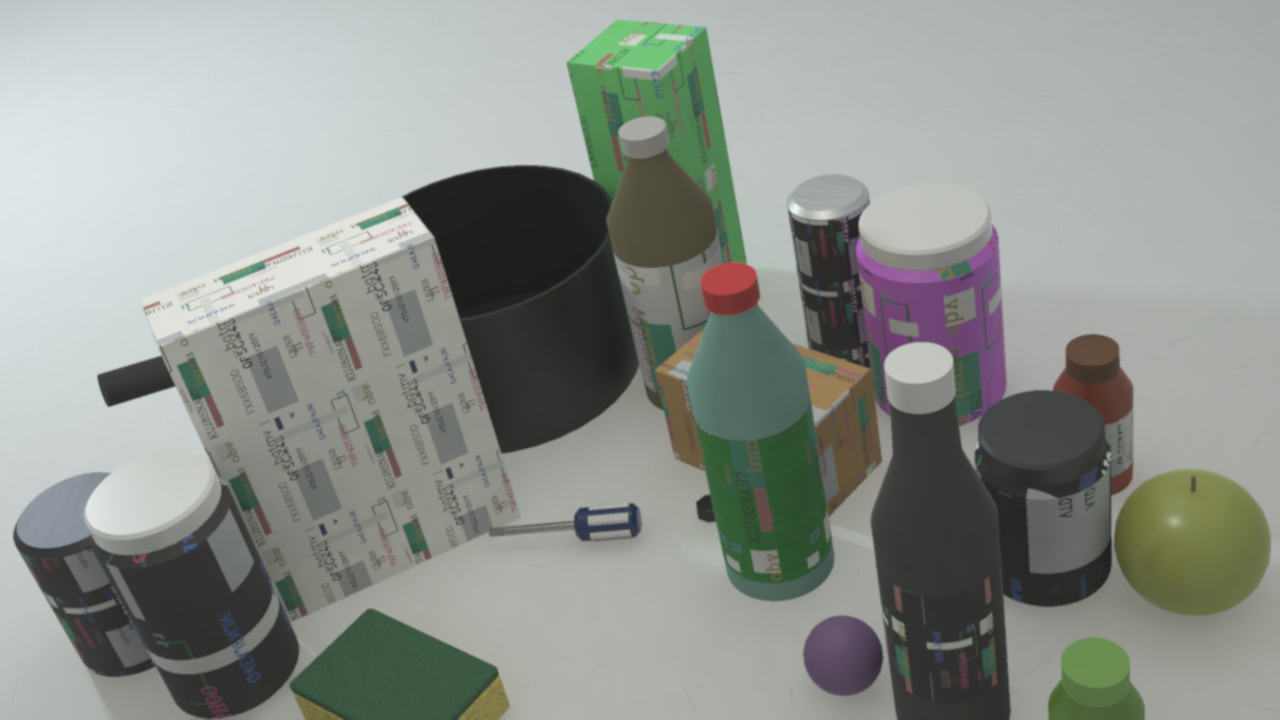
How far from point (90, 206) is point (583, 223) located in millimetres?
597

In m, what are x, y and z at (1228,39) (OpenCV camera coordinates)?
(0.509, -0.277, 1.337)

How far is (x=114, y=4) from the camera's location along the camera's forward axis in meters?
1.932

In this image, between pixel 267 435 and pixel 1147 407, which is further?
pixel 1147 407

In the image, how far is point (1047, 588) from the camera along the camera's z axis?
2.772 feet

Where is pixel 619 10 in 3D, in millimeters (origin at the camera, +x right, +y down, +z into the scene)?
(-22, -368, 1628)

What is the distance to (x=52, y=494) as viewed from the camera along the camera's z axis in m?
0.932

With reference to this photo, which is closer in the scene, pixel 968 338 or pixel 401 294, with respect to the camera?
pixel 401 294

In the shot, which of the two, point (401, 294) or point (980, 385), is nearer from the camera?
point (401, 294)

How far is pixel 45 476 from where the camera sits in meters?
1.141

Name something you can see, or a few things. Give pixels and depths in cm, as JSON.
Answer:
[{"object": "jar", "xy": [192, 583], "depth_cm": 84.4}]

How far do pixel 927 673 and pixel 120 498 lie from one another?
1.455ft

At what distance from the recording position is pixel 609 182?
110.2cm

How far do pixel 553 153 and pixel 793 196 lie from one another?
17.40 inches

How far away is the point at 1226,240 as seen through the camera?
1.105 meters

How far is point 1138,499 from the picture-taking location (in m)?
0.824

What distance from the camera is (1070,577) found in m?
0.840

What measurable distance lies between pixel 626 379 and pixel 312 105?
647mm
